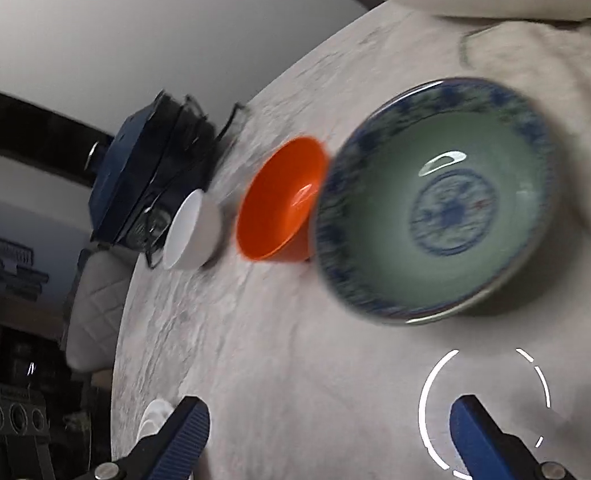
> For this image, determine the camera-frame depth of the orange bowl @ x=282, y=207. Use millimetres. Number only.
327
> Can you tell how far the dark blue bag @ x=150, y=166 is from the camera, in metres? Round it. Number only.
0.53
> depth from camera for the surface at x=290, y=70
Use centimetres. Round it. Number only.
54
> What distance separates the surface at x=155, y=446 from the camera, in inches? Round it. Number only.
3
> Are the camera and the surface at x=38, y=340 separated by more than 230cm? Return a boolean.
true
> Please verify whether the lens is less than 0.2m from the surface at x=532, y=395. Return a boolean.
true
